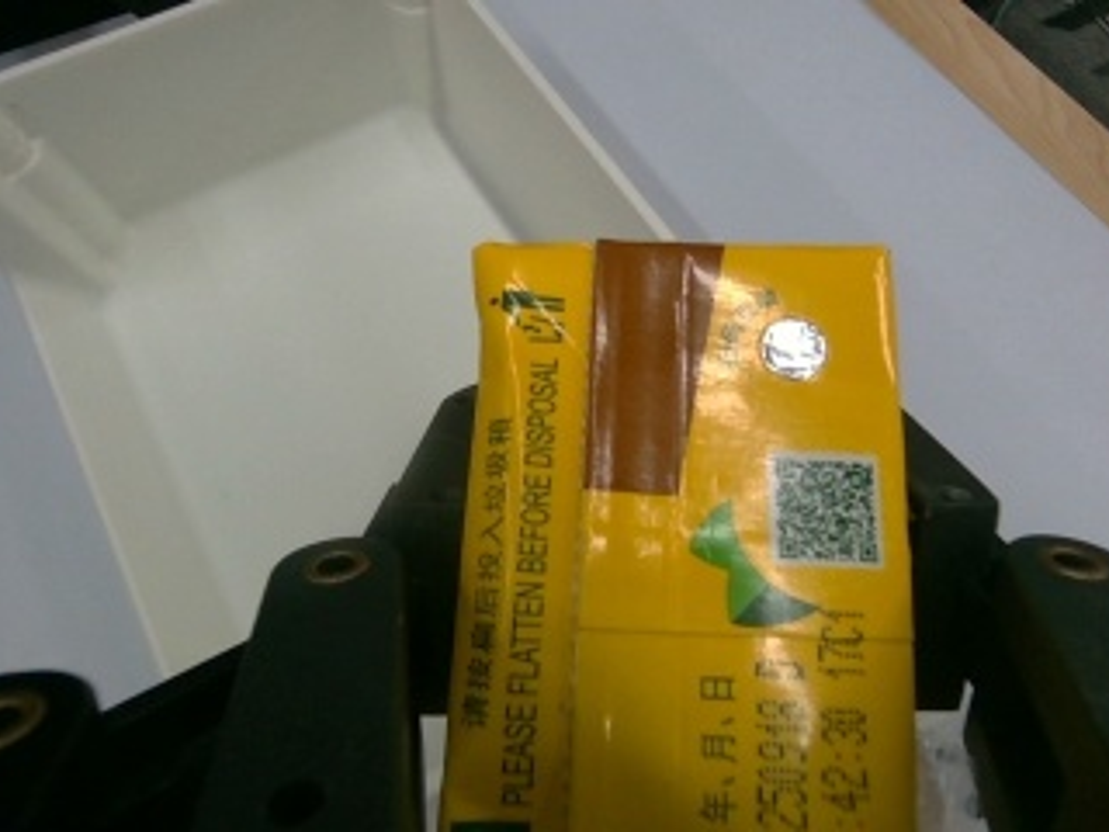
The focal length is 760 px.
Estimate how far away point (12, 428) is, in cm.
30.1
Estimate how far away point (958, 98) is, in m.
0.388
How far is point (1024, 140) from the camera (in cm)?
40.0
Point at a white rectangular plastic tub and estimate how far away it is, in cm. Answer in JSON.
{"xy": [233, 178], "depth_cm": 34.1}
